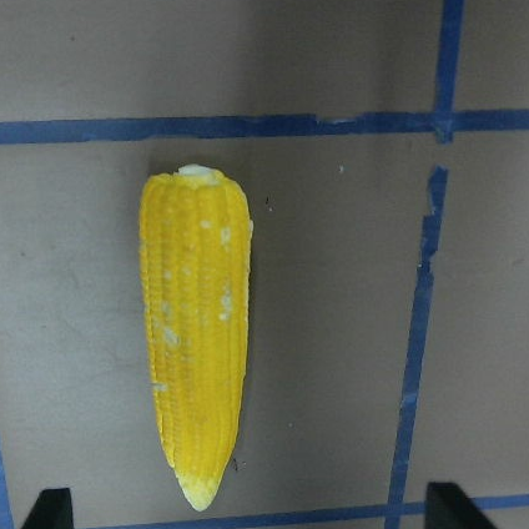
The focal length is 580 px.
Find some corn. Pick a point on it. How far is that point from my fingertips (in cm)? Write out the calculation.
Where the fingertips would meet: pixel (244, 500), depth: about 16.0 cm
Corn: pixel (194, 210), depth: about 23.9 cm
Forward = object depth - fingertip depth = 23.9 - 16.0 = 7.9 cm
Right of the fingertips: about -1.5 cm
Down from the fingertips: about -9.2 cm
Straight-line distance = sqrt(forward^2 + right^2 + down^2) = sqrt(7.9^2 + (-1.5)^2 + (-9.2)^2) = 12.2 cm
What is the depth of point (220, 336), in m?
0.260
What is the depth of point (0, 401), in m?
0.312
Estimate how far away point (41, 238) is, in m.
0.282
